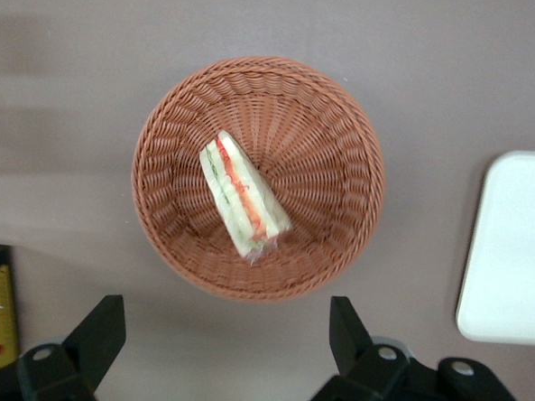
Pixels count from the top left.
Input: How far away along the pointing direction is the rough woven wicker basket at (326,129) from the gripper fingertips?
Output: 28 cm.
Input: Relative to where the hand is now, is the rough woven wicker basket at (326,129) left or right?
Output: Right.
